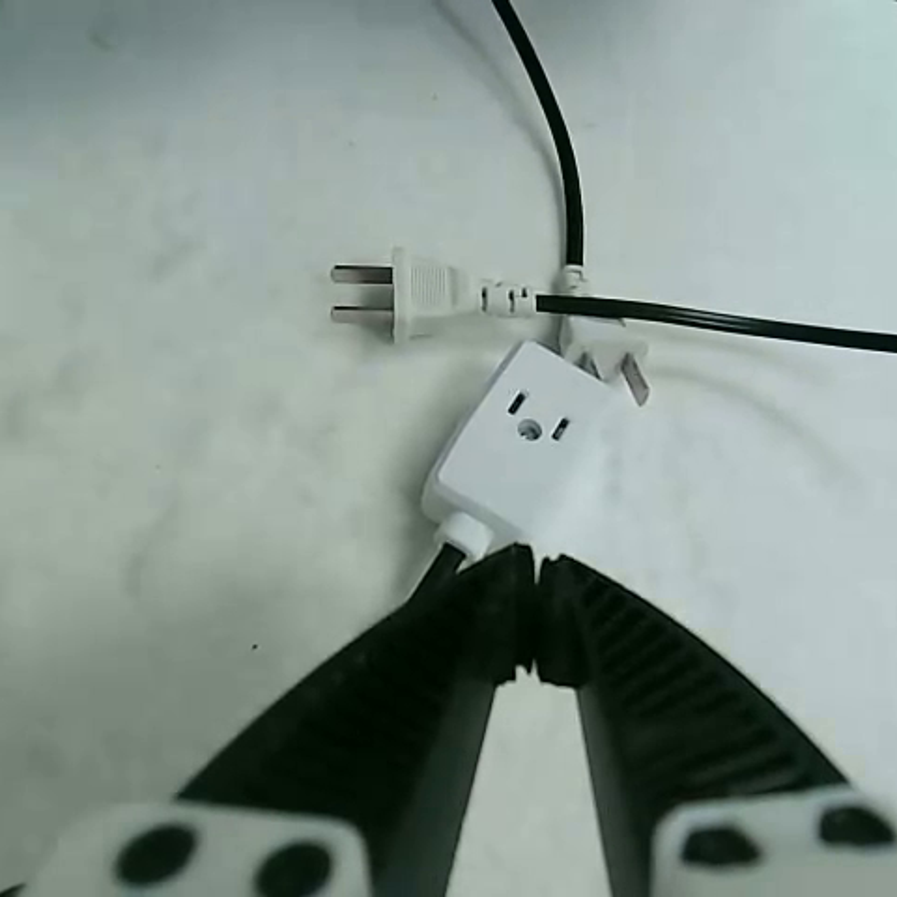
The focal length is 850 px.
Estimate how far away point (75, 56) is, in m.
0.258
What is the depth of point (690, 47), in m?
0.349
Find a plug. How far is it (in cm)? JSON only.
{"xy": [498, 484], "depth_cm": 20.9}
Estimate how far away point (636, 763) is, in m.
0.088
